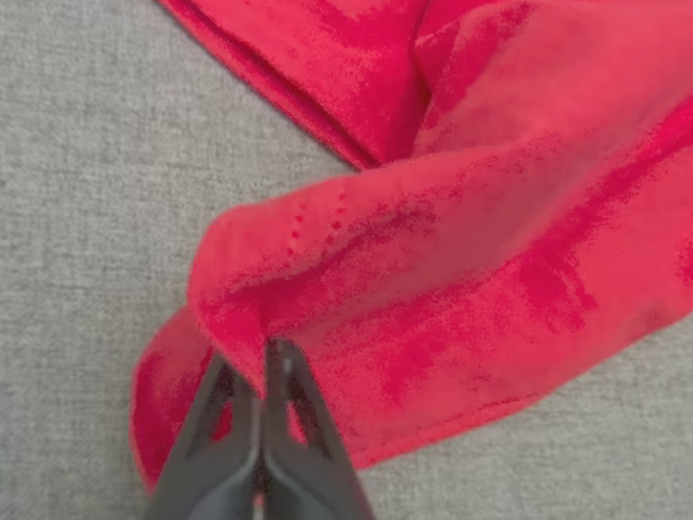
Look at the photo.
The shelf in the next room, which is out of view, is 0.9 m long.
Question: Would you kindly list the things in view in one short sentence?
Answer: A piece of red fabric, a grey woven surface and a dark gripper are in view.

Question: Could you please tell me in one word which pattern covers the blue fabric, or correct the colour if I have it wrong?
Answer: Red

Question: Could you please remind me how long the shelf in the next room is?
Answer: 0.9 m

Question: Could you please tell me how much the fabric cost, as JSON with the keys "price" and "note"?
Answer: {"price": null, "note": "The price can't be told from the photo."}

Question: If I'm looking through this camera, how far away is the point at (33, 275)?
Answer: approx. 117 millimetres

